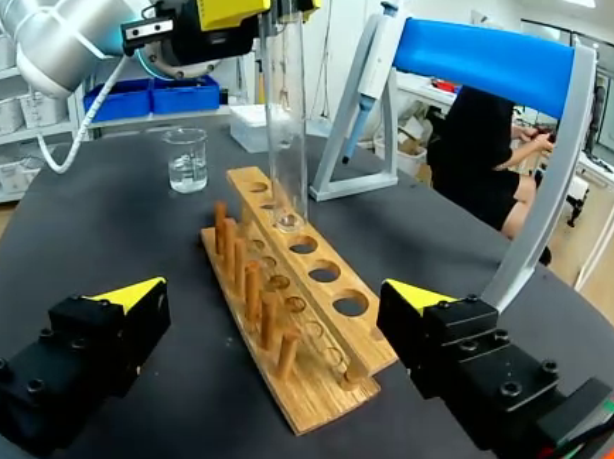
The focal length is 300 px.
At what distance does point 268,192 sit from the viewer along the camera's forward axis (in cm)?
27.2

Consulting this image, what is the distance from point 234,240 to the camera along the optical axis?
251mm

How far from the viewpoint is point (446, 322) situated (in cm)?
7.1

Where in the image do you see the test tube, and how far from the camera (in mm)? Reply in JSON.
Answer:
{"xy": [283, 89], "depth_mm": 126}

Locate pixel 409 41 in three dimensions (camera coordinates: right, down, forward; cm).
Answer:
(12.6, -20.9, 28.0)

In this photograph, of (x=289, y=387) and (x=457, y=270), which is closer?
(x=289, y=387)

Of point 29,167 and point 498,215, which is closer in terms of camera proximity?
point 498,215

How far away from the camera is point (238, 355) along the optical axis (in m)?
0.224

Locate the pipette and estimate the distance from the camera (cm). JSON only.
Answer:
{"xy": [377, 61], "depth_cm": 29.0}

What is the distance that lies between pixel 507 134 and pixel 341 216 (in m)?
0.971

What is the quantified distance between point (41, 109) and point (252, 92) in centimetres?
155.5

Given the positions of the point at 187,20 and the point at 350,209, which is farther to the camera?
the point at 350,209

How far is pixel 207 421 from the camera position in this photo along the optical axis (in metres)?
0.172

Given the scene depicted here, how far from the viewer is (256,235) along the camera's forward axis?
33.2 centimetres

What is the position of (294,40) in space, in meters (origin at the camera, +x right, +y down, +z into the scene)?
(-0.004, -0.082, 0.112)

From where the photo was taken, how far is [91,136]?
4.833 ft

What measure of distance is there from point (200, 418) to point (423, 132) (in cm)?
302.6

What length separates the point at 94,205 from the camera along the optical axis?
356 millimetres

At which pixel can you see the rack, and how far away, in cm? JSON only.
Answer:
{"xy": [292, 301], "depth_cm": 26.1}

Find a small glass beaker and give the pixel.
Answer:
(187, 161)

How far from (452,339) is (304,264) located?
137 millimetres
